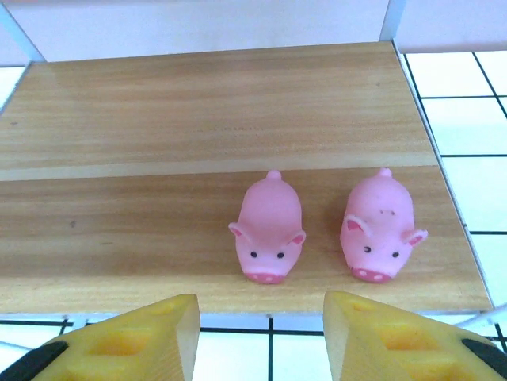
To drag a cursor across this photo from the outer pig at [380, 226] to the inner pig at [269, 230], which way would you move the mouse, right or left? Left
Does nudging the inner pig at [269, 230] on its right side, as the camera sees it, move it farther or closer, relative to the outer pig at [380, 226]? Farther
